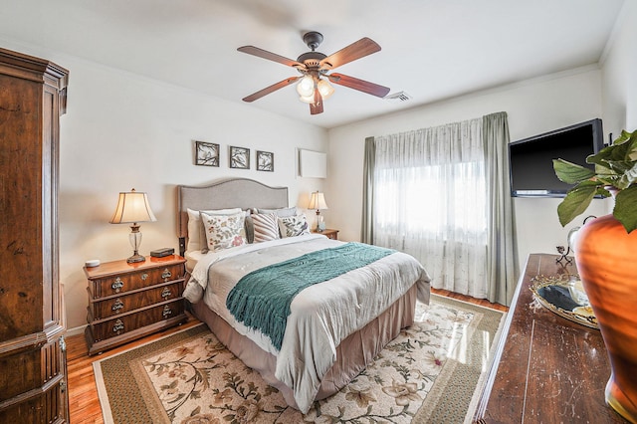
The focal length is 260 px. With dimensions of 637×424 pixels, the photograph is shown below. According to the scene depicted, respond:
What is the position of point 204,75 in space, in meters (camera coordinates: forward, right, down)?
(2.84, -1.25, -1.51)

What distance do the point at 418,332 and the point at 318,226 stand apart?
2.39m

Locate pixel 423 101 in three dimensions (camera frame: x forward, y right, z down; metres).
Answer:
(3.59, 1.46, -1.55)

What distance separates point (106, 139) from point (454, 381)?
3.83 metres

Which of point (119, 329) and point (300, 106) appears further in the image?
point (300, 106)

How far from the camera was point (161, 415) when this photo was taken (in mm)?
1613

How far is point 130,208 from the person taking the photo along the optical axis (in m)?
2.50

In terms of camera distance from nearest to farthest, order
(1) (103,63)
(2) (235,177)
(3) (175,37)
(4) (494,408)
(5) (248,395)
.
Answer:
(4) (494,408)
(5) (248,395)
(3) (175,37)
(1) (103,63)
(2) (235,177)

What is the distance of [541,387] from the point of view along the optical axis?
0.69 m

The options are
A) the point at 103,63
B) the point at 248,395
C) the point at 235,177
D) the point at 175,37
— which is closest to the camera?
the point at 248,395

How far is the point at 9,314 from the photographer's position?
96cm

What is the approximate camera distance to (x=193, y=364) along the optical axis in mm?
2094

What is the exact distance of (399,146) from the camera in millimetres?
4016

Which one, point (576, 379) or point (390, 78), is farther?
point (390, 78)

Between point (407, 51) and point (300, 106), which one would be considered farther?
point (300, 106)

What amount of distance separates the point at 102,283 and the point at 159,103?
2.04 m

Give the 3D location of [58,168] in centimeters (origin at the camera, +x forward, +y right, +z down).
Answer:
(112, -113, -19)

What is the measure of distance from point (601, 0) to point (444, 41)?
3.20 feet

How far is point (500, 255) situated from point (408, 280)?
4.97 feet

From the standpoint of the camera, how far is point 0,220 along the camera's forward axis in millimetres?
941

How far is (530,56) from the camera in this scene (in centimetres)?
248

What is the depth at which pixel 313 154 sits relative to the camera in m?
4.72

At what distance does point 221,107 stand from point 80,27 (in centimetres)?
159
